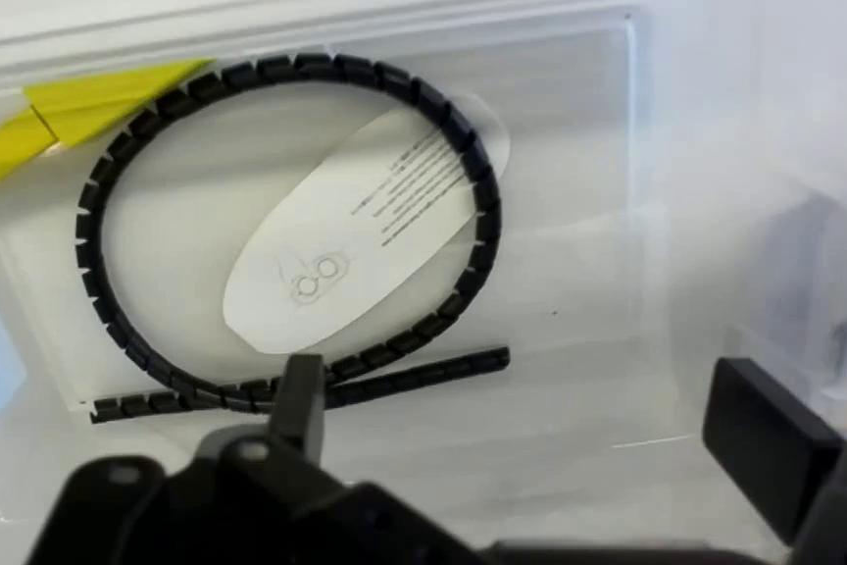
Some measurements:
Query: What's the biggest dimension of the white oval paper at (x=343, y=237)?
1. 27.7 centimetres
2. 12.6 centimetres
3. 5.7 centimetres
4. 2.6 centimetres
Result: 2.
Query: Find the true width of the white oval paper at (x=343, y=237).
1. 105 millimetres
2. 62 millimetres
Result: 2.
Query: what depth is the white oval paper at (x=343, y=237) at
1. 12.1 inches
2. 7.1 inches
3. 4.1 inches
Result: 1.
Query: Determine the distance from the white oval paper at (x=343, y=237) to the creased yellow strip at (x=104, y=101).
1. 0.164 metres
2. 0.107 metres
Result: 2.
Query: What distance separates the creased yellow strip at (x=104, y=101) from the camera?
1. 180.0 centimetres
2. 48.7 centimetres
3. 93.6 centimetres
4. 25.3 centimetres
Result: 4.
